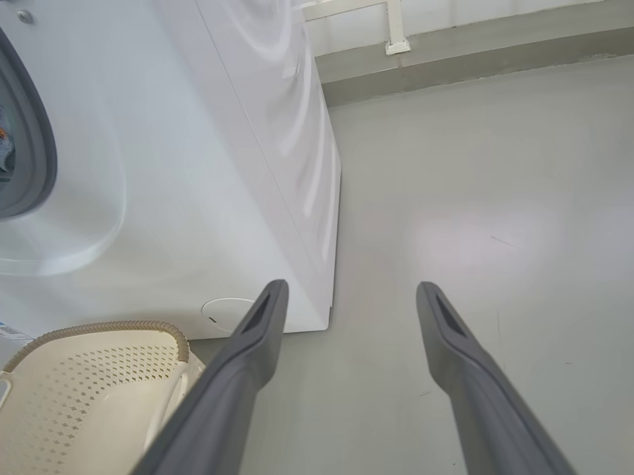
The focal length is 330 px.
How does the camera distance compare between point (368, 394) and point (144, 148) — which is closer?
point (144, 148)

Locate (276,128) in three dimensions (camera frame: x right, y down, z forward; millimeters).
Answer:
(-42, -114, 342)

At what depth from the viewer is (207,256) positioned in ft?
1.136

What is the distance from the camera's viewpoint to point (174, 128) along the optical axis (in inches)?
9.33

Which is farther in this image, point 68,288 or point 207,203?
point 68,288

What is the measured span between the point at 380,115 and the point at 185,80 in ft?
2.386

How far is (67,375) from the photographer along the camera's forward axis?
47.0cm

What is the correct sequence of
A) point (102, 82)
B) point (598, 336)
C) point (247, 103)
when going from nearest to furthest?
point (102, 82)
point (247, 103)
point (598, 336)

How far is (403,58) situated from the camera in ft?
2.899

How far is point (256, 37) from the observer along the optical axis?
1.026 ft

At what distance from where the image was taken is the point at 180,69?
0.205 metres

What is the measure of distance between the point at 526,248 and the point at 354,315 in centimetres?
28.2

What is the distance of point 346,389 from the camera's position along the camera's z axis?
0.406 m

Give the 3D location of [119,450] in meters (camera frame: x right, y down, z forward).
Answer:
(-0.268, 0.291, 0.446)

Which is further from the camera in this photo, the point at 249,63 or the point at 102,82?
the point at 249,63

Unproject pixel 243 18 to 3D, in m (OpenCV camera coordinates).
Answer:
(-0.066, -0.196, 0.288)

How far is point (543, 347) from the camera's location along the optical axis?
36.5 centimetres

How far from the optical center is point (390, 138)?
76.9 cm

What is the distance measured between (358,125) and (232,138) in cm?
66.1

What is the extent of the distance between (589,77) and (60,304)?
3.802 ft

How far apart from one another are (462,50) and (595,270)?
2.297 ft

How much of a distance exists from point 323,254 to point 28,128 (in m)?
0.342

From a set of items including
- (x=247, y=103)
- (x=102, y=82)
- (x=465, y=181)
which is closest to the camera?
(x=102, y=82)
